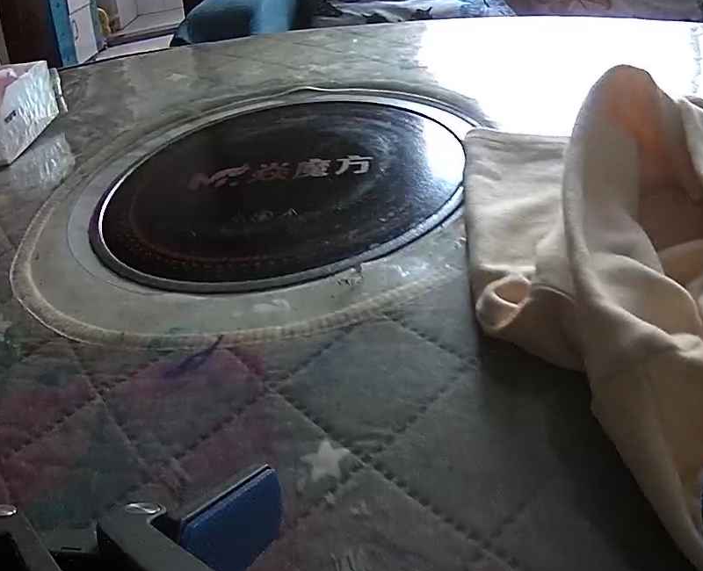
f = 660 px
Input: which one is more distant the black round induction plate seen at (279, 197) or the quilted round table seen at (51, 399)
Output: The black round induction plate.
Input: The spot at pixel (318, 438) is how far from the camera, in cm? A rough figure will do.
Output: 22 cm.
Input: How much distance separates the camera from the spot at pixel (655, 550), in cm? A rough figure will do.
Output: 16 cm.
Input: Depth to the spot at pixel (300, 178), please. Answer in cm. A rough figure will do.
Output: 38 cm.
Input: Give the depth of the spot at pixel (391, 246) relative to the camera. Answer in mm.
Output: 309 mm.
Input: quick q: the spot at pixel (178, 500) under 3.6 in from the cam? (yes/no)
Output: No.
